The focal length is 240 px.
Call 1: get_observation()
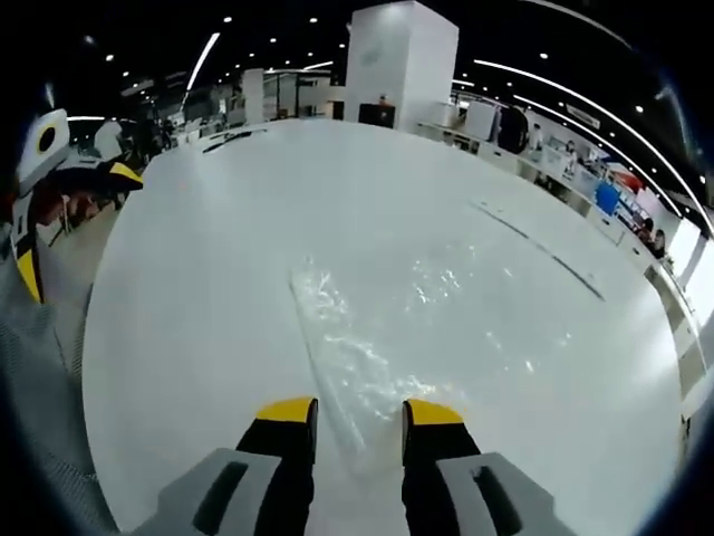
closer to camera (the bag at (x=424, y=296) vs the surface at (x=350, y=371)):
the surface at (x=350, y=371)
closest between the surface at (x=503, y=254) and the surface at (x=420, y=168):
the surface at (x=503, y=254)
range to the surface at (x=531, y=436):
104 millimetres
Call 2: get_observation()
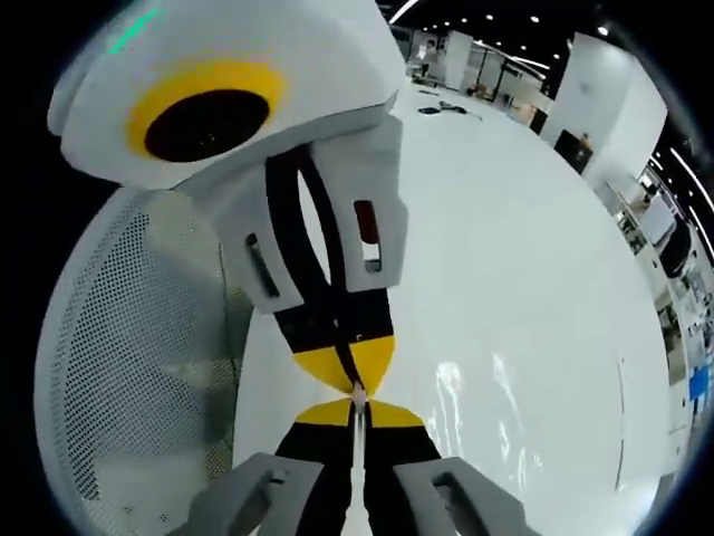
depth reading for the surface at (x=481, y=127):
626 millimetres
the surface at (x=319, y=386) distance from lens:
186 millimetres
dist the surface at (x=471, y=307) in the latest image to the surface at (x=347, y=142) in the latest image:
229 millimetres
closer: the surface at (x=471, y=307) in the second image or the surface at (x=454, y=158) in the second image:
the surface at (x=471, y=307) in the second image
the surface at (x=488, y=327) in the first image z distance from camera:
173 millimetres
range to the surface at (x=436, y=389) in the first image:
135 millimetres
